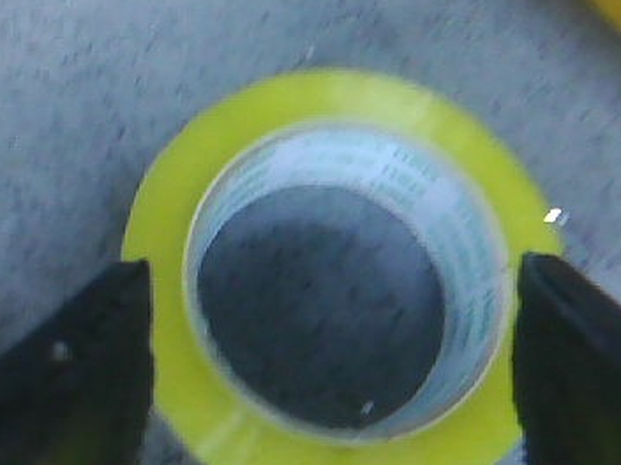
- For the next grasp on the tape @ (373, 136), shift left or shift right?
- Right.
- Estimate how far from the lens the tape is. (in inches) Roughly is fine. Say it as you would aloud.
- Nine inches.
